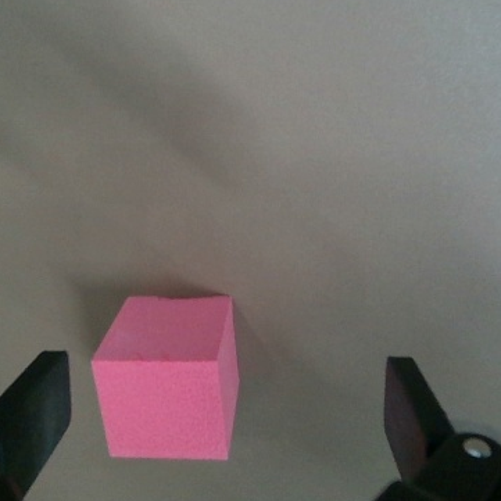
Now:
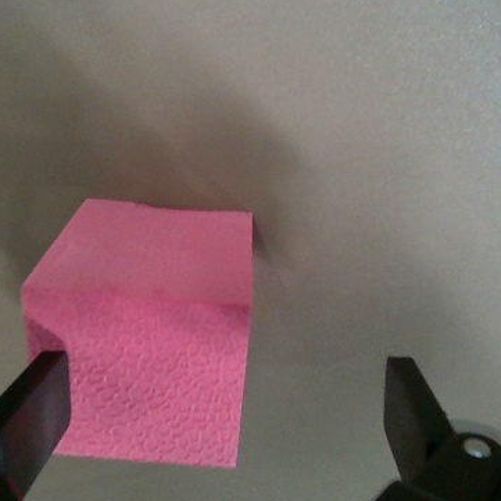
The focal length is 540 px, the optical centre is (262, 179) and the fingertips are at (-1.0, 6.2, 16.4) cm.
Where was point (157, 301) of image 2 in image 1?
[165, 362]
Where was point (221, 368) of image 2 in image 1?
[206, 398]
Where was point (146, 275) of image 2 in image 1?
[159, 346]
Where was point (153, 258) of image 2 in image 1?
[164, 335]
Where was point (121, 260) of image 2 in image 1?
[146, 338]
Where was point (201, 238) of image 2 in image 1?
[197, 319]
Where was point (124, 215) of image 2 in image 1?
[150, 307]
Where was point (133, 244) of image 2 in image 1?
[154, 326]
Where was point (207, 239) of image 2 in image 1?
[201, 319]
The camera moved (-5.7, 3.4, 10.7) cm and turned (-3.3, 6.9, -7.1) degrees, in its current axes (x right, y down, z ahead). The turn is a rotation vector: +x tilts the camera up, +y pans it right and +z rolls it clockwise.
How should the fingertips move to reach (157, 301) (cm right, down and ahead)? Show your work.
Same point in image 1: (165, 362)
Lens distortion: small
With the camera's turn undone = (165, 362) rotated by (3.3, -6.9, 7.1) degrees = (78, 316)
Disparity in x = 78 - 157 = -79 px
Pixels from centre = 78 - 262 = -184 px
Depth = (focal length * move right - pixels from centre * move ahead) / disparity = (540 * (-5.7) - (-184) * 10.7) / (-79) = (-3078 - (-1968.8)) / (-79) = -1109.2 / (-79) = 14.0 cm
Right of the camera = (x - centre x) * depth / focal length = (157 - 262) * 14.0 / 540 = -2.7 cm
Down from the camera = (y - centre y) * depth / focal length = (301 - 179) * 14.0 / 540 = 3.2 cm
Offset = (right, down, depth) - fingertips = (-2.7, 3.2, 14.0) - (-1.0, 6.2, 16.4) = (-1.7, -3.0, -2.4) cm
Between the fingers? no
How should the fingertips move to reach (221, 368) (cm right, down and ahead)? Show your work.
Same point in image 1: (206, 398)
Lens distortion: small
With the camera's turn undone = (206, 398) rotated by (3.3, -6.9, 7.1) degrees = (116, 355)
Disparity in x = 116 - 221 = -105 px
Pixels from centre = 116 - 262 = -146 px
Depth = (focal length * move right - pixels from centre * move ahead) / disparity = (540 * (-5.7) - (-146) * 10.7) / (-105) = (-3078 - (-1562.2)) / (-105) = -1515.8 / (-105) = 14.4 cm
Right of the camera = (x - centre x) * depth / focal length = (221 - 262) * 14.4 / 540 = -1.1 cm
Down from the camera = (y - centre y) * depth / focal length = (368 - 179) * 14.4 / 540 = 5.0 cm
Offset = (right, down, depth) - fingertips = (-1.1, 5.0, 14.4) - (-1.0, 6.2, 16.4) = (-0.1, -1.2, -2.0) cm
Between the fingers? maybe
